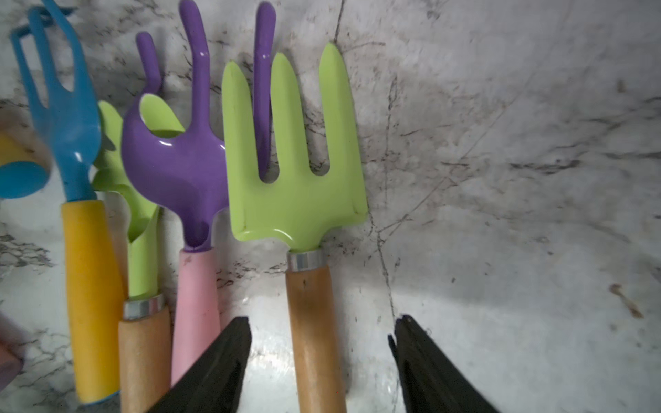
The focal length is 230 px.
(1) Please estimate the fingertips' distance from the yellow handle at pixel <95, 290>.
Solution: 5.1 inches
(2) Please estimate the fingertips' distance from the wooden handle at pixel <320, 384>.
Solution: 1.3 inches
